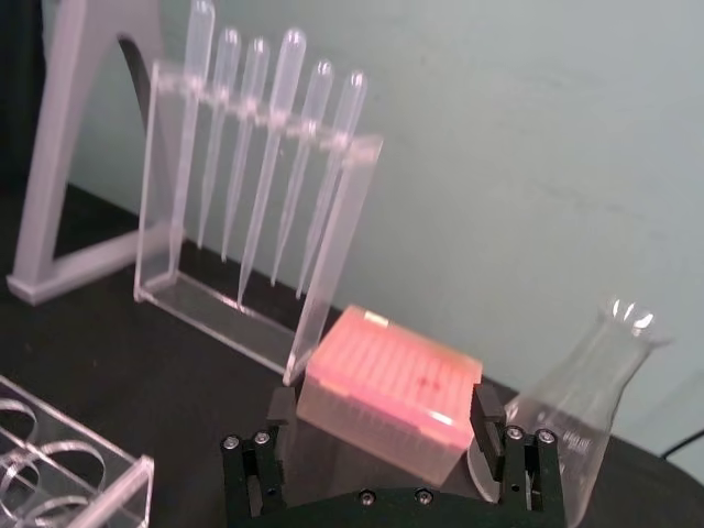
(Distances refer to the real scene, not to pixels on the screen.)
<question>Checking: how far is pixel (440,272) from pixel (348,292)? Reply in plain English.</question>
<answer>Straight line: 17.0 cm.</answer>
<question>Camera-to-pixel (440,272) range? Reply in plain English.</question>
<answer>The camera is 69.8 cm from pixel (440,272).</answer>
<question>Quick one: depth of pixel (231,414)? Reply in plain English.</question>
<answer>The camera is 29.1 cm from pixel (231,414).</answer>
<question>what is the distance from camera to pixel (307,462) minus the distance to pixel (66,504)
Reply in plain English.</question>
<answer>About 8.0 cm further away.</answer>
